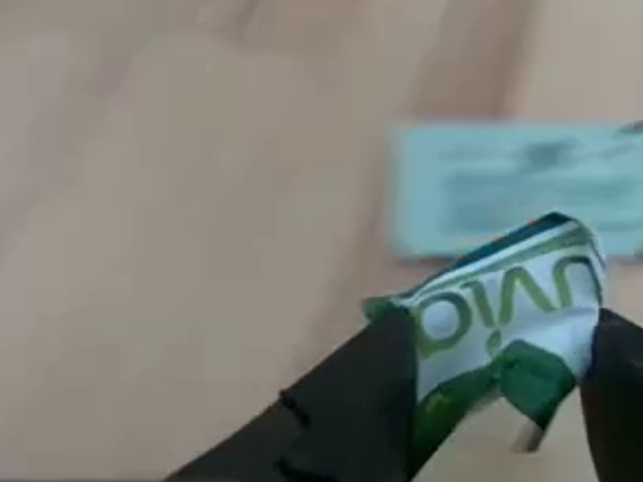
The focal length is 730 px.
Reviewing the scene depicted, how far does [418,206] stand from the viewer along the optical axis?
6.15 inches

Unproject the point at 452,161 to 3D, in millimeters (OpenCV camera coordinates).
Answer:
(30, -18, 161)

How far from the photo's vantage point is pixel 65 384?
5.69 inches

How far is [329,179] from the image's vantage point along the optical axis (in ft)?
0.53

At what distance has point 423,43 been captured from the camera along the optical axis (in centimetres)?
18.0

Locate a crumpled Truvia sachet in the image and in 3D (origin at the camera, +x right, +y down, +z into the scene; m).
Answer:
(492, 338), at (0.024, 0.013, 0.098)

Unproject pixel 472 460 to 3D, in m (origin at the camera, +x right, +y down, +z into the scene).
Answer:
(0.028, 0.040, 0.130)

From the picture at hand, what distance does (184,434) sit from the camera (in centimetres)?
13.8

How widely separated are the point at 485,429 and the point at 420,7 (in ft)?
0.36

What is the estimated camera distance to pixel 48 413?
142mm

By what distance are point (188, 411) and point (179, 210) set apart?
1.74 inches

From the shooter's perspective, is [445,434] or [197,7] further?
[197,7]

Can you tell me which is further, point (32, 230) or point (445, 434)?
point (32, 230)

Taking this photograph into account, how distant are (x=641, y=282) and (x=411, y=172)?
0.179 ft

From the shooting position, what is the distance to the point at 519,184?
0.515ft

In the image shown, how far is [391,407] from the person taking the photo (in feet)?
0.27

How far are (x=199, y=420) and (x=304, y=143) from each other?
6.5 centimetres

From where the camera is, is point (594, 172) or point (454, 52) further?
point (454, 52)
